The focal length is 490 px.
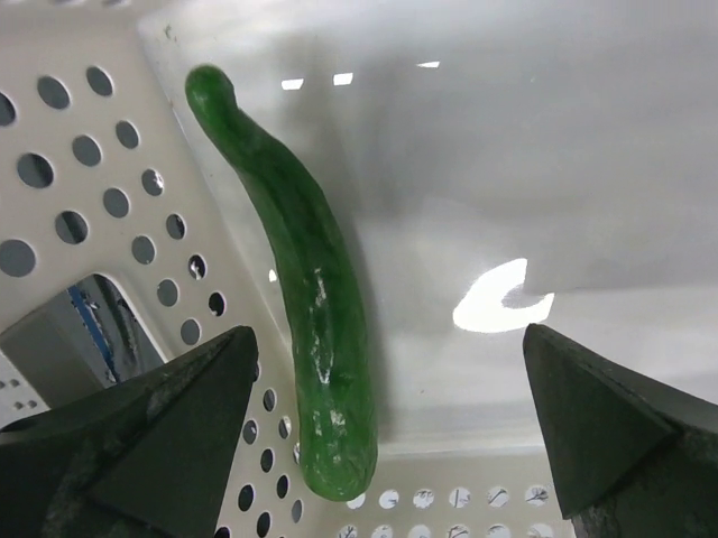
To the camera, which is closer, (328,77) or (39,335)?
(39,335)

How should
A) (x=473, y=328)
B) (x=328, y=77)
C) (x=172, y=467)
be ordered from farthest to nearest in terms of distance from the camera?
(x=473, y=328) → (x=328, y=77) → (x=172, y=467)

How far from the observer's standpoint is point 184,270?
0.157 m

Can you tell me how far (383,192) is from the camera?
0.513 feet

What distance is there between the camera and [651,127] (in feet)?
0.420

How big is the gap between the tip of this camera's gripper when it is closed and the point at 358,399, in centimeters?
3.8

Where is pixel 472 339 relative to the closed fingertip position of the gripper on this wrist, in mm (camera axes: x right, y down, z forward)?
(33, 6, 27)

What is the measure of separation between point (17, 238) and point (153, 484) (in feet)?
0.213

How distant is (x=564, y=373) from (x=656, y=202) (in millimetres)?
66

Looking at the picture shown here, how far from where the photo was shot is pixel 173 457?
0.312ft

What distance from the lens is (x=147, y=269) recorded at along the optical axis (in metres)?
0.144

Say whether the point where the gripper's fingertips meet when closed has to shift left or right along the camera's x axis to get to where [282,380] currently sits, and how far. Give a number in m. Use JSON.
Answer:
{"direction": "left", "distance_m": 0.039}

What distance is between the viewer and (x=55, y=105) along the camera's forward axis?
0.125 meters

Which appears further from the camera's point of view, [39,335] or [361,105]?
[361,105]

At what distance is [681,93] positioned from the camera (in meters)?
0.122

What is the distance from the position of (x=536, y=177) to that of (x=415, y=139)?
1.50 inches

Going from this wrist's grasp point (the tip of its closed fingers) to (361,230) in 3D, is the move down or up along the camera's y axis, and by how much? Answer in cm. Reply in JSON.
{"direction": "up", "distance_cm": 3.3}

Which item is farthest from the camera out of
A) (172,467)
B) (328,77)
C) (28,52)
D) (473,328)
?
(473,328)

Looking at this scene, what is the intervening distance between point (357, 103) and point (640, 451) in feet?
0.376

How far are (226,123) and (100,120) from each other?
45 millimetres

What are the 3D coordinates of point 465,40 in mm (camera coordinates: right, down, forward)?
(29, -62, 129)

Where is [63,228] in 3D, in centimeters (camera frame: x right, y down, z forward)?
(-7.2, -1.0, 12.3)

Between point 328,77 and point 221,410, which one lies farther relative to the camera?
point 328,77

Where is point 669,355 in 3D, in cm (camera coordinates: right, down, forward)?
(10.8, 3.0, 16.0)

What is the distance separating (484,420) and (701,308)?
0.089 m

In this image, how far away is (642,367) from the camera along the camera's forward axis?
6.48 inches

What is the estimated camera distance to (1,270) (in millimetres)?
109
